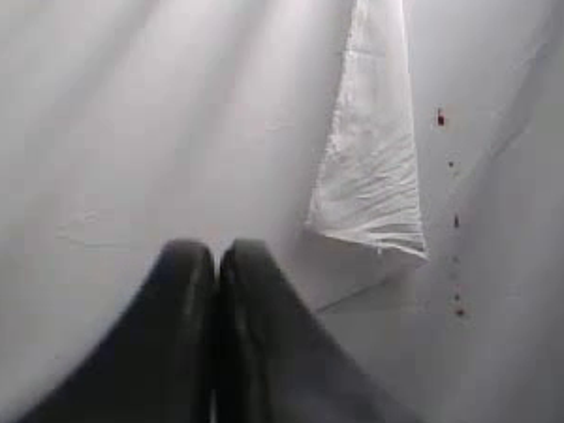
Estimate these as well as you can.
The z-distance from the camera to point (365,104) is 119 centimetres.
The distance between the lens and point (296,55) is 121 centimetres.
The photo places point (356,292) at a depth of 124 centimetres.
